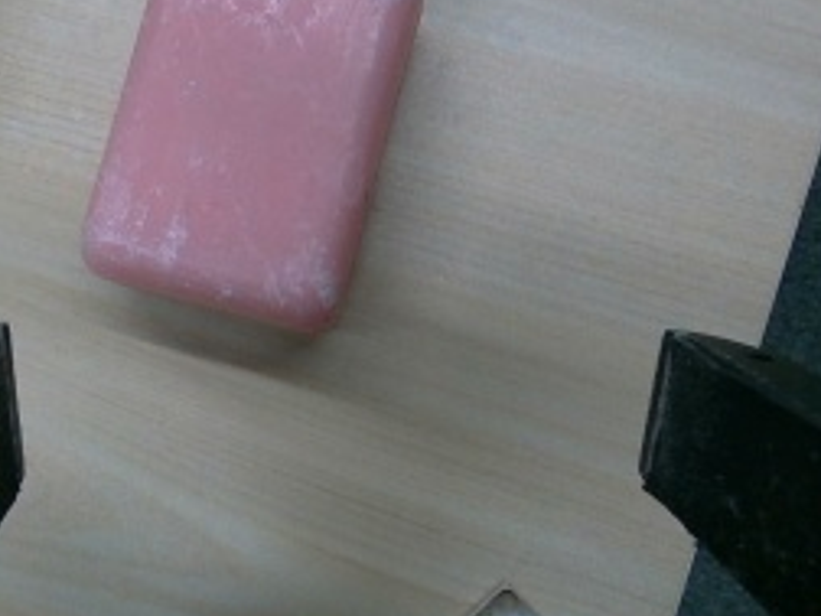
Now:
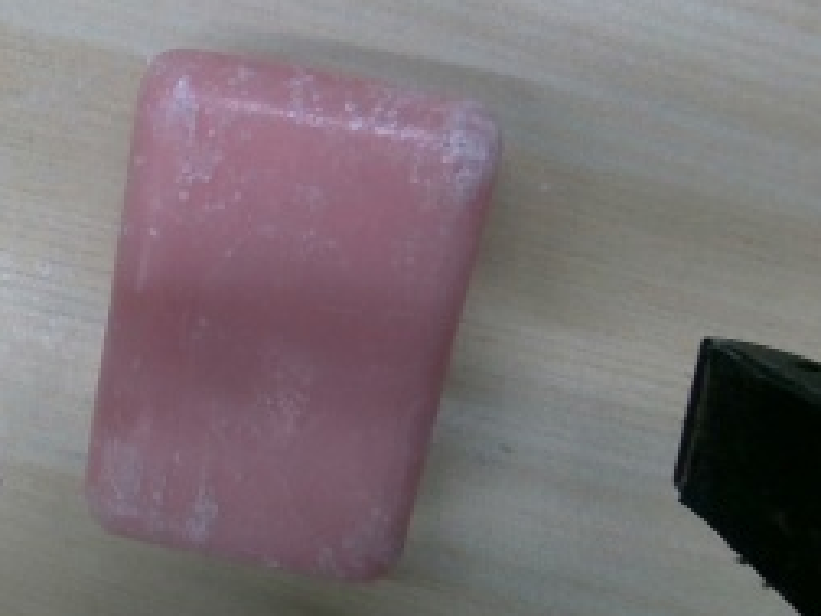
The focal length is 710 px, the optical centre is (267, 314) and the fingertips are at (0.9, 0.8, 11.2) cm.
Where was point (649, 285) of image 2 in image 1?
[554, 141]
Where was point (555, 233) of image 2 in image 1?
[480, 98]
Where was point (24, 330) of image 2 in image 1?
[54, 162]
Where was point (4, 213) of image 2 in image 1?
[54, 70]
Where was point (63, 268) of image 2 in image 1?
[92, 114]
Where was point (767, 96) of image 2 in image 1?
[641, 0]
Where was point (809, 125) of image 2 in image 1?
[677, 23]
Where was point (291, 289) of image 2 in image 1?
[260, 61]
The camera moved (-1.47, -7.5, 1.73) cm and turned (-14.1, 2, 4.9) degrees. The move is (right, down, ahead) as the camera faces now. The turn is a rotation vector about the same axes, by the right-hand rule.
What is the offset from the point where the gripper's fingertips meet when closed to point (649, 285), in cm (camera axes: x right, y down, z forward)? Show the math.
Match in image 1: (554, 141)
Lens distortion: small
Corrected for the turn = (554, 141) rotated by (14.1, -2, -4.9) degrees = (528, -82)
Disparity in y = -82 - 285 = -367 px
Pixels from centre = -82 - 314 = -396 px
Depth = (focal length · move down - pixels from centre · move ahead) / disparity = (710 · (-7.5) - (-396) · 1.73) / (-367) = (-5325 - (-685.08)) / (-367) = -4639.92 / (-367) = 12.6 cm
Right of the camera = (x - centre x) · depth / focal length = (649 - 267) · 12.6 / 710 = 6.8 cm
Down from the camera = (y - centre y) · depth / focal length = (285 - 314) · 12.6 / 710 = -0.5 cm
From the fingertips = (right, down, depth) - fingertips = (6.8, -0.5, 12.6) - (0.9, 0.8, 11.2) = (5.9, -1.3, 1.4) cm
Would the fingertips close on that exact spot? no
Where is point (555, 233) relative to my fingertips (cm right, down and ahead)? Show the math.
Match in image 1: (480, 98)
Lens distortion: small
Corrected for the turn = (480, 98) rotated by (14.1, -2, -4.9) degrees = (448, -129)
Disparity in y = -129 - 233 = -362 px
Pixels from centre = -129 - 314 = -443 px
Depth = (focal length · move down - pixels from centre · move ahead) / disparity = (710 · (-7.5) - (-443) · 1.73) / (-362) = (-5325 - (-766.39)) / (-362) = -4558.61 / (-362) = 12.6 cm
Right of the camera = (x - centre x) · depth / focal length = (555 - 267) · 12.6 / 710 = 5.1 cm
Down from the camera = (y - centre y) · depth / focal length = (233 - 314) · 12.6 / 710 = -1.4 cm
From the fingertips = (right, down, depth) - fingertips = (5.1, -1.4, 12.6) - (0.9, 0.8, 11.2) = (4.2, -2.2, 1.4) cm
Would the fingertips close on that exact spot? no
